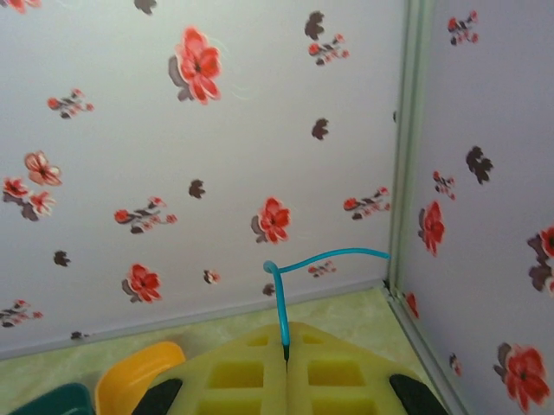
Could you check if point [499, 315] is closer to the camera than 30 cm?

Nope

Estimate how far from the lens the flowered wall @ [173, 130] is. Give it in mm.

608 mm

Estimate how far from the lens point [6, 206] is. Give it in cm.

63.5 cm

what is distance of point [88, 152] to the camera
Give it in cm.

60.7 cm

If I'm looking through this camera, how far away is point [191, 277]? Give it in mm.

783 mm

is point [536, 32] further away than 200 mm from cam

Yep

